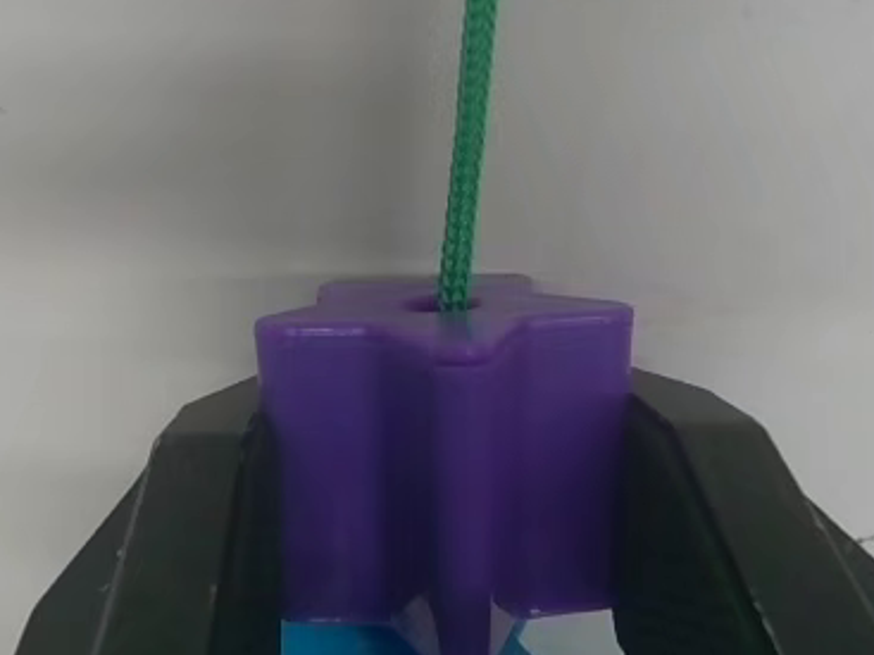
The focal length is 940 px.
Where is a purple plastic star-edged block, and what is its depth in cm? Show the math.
Location: (451, 441)
Opposite edges: (282, 477), (615, 477)
Size in pixels = 615 − 282 = 333 px
True size ≈ 2.9 cm
Depth = focal length × true size ÷ size in pixels = 940 × 2.9 ÷ 333 = 8.2 cm
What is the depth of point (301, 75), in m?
0.102
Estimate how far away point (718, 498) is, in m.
0.067
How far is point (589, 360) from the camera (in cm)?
8.1
